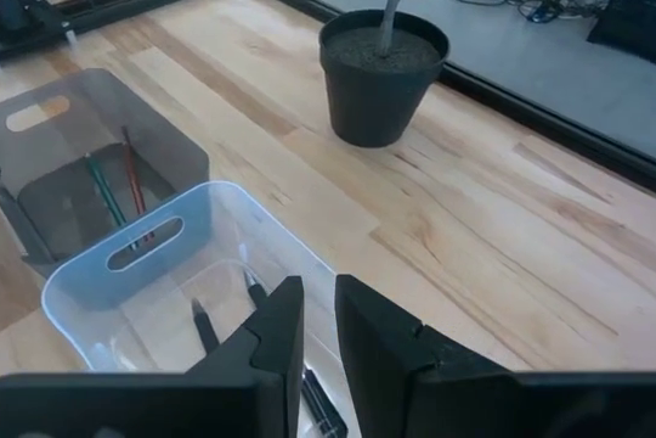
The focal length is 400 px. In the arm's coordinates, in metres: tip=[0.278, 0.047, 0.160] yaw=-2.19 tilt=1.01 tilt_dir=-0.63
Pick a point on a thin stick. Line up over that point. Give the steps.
Thin stick: at (386, 24)
Going straight down, the gripper lands at: (294, 420)
Error right in the image ≈ 0.086 m
Error up in the image ≈ 0.305 m
Image right, in the arm's axes = (cos(yaw), sin(yaw)) = (cos(-2.19), sin(-2.19)) = (-0.580, -0.814)
Image up, in the arm's axes = (-sin(yaw), cos(yaw)) = (0.814, -0.580)
Move = error right × image right + error up × image up = 0.086 × (-0.580, -0.814) + 0.305 × (0.814, -0.580) = (0.198, -0.247) m
Target = tip + move = (0.278, 0.047) + (0.198, -0.247) = (0.476, -0.200) m
Length of the move = √(0.198² + (-0.247)²) = 0.317 m
Lined up to begin with (within 0.02 m)? 0.317 ≥ 0.02, so no
